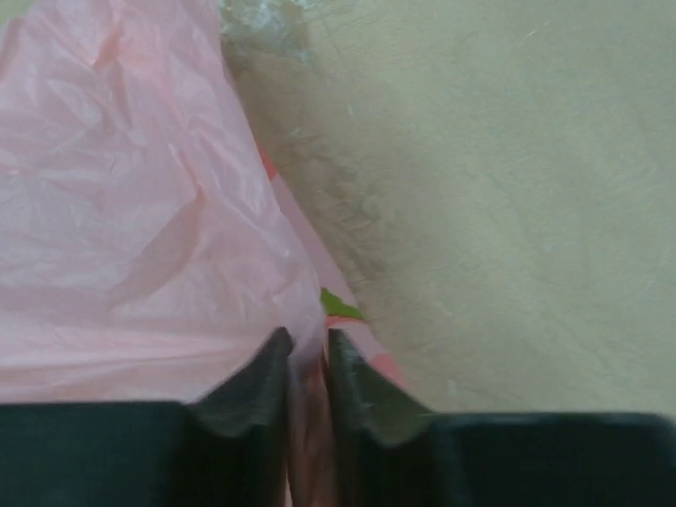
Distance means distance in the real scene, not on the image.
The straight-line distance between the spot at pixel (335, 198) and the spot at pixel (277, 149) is 3.3 centimeters.
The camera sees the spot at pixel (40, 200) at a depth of 18.8 centimeters.
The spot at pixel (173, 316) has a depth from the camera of 18.1 centimeters.
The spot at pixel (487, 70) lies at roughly 19.3 centimeters from the camera.
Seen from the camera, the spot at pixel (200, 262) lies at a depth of 18.1 centimeters.
